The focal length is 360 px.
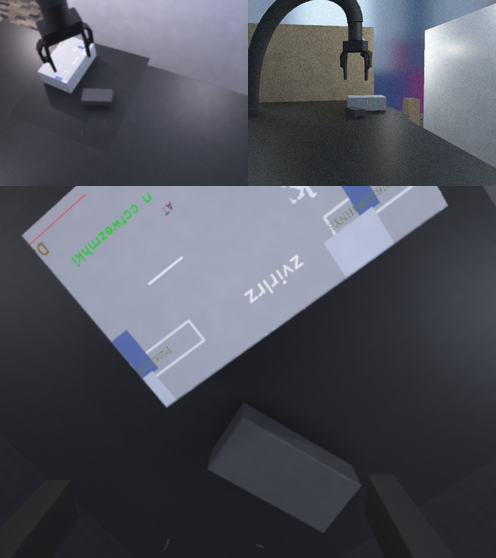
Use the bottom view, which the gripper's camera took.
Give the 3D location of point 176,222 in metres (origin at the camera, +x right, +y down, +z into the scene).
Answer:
(-0.032, -0.068, 0.161)

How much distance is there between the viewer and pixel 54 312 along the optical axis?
0.761 feet

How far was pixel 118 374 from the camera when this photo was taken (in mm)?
243

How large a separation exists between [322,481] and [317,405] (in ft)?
0.16

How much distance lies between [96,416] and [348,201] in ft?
0.68

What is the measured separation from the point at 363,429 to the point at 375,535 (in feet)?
0.50

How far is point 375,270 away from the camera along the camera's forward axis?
220mm

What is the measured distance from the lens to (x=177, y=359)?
0.587 ft

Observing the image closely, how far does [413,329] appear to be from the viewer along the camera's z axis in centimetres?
23.0

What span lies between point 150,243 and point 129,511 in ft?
0.66

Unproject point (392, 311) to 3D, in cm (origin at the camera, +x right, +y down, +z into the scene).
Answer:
(9.2, -3.9, 22.7)

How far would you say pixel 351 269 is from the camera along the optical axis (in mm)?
165

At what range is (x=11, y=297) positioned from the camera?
230 millimetres

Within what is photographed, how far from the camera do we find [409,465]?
0.26 metres

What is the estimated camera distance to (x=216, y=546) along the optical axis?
28.0 cm

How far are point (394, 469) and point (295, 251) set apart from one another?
0.18m

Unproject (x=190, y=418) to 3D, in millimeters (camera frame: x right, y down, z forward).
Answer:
(-40, 32, 251)
